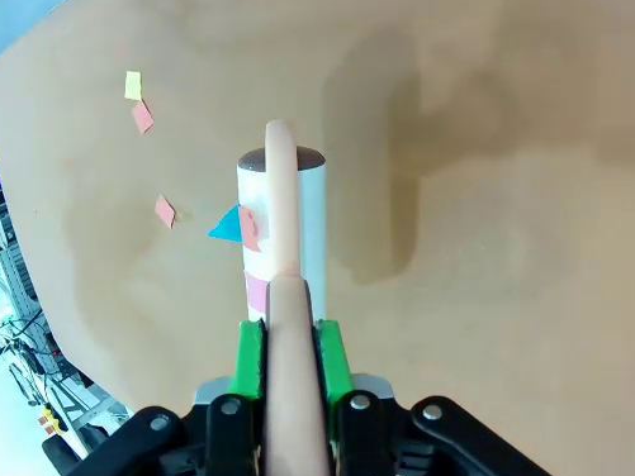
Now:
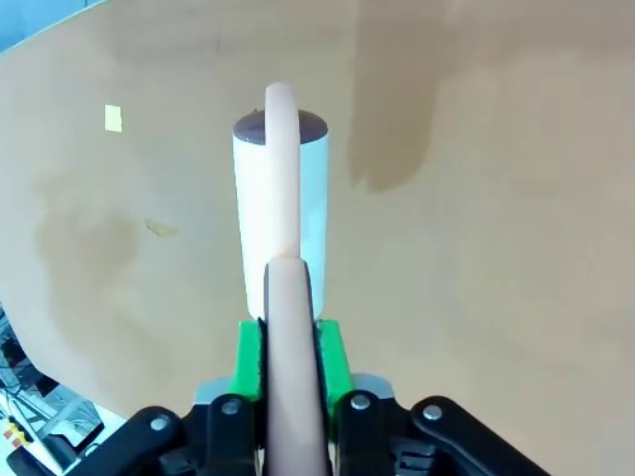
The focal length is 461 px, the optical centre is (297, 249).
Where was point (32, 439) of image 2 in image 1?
[66, 428]
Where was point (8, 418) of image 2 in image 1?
[44, 404]
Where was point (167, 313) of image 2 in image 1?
[183, 309]
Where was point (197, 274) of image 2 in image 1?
[212, 267]
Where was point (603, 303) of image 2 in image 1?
out of view
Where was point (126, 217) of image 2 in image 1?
[144, 199]
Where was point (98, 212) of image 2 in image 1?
[118, 193]
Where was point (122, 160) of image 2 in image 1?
[141, 135]
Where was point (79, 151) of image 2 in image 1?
[102, 126]
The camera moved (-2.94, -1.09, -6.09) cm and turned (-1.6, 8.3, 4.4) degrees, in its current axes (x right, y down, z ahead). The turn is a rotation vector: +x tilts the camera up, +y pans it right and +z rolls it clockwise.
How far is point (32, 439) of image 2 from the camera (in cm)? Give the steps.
Same point in image 1: (66, 428)
Lens distortion: too large to triangulate
Depth ~ 168.7 cm
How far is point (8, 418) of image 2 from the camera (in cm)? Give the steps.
Same point in image 1: (44, 404)
Lens distortion: too large to triangulate
Depth ~ 173.3 cm
